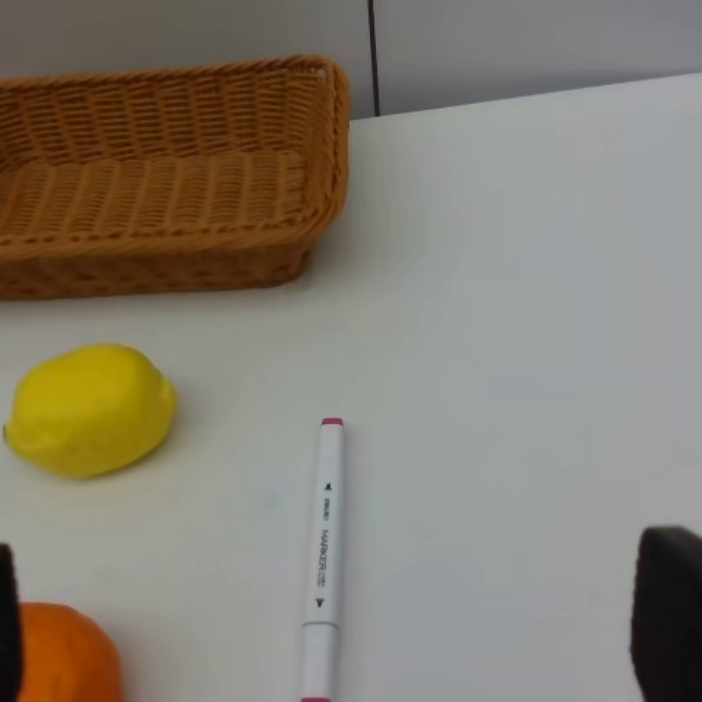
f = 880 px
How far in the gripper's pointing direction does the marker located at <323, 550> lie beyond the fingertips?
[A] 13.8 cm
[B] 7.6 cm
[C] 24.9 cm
[C] 24.9 cm
